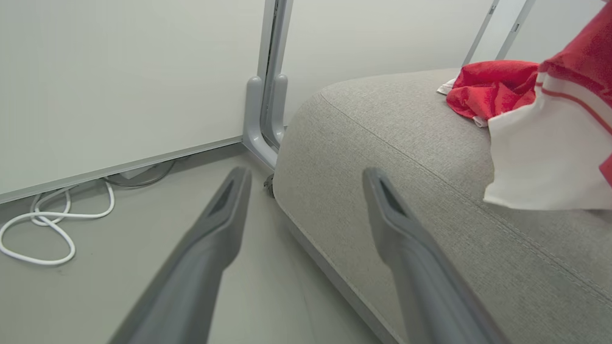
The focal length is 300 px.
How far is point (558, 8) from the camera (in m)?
1.147
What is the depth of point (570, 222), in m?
0.281
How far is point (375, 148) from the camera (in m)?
0.382
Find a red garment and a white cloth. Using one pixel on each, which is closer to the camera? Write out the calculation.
Red garment: pixel (491, 91), depth ≈ 39.4 cm
White cloth: pixel (553, 143), depth ≈ 25.7 cm
Depths: 25.7 < 39.4
Closer to the camera: white cloth
